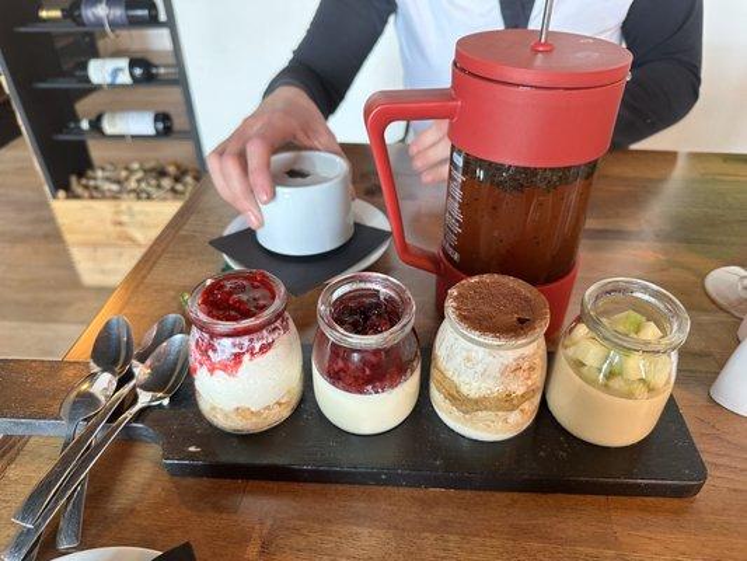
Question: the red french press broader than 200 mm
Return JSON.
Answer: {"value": false}

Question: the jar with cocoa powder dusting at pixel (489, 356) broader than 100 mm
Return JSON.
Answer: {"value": false}

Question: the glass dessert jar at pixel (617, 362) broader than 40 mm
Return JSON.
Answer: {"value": true}

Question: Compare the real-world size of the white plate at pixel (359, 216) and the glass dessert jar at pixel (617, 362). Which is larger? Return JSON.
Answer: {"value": "white plate"}

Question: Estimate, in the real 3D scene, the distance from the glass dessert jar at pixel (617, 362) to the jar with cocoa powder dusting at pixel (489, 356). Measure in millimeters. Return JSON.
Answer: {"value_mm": 73}

